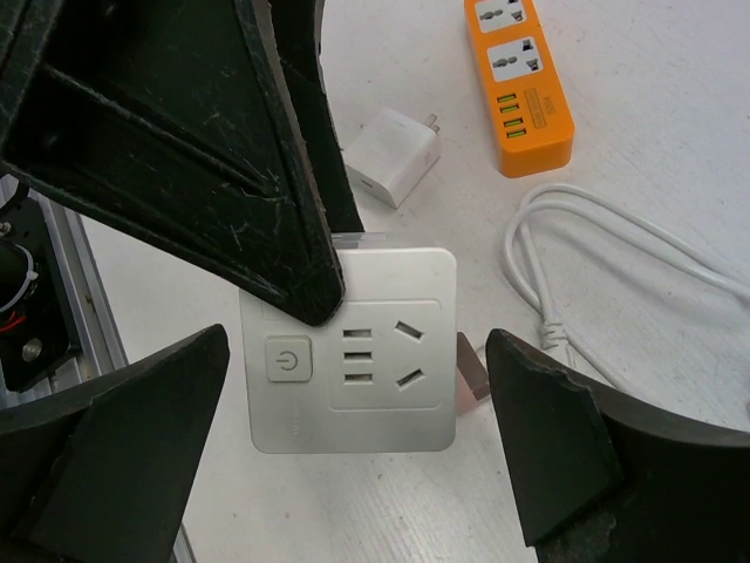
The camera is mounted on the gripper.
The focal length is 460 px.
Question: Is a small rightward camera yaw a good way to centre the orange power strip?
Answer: yes

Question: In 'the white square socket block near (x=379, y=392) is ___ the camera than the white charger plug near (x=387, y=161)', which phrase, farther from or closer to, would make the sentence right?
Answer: closer to

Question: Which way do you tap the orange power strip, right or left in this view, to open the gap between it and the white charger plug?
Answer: right

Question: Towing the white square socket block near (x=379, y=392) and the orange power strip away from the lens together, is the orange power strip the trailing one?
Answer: no

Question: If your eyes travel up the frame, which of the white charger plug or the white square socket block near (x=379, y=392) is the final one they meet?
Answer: the white charger plug

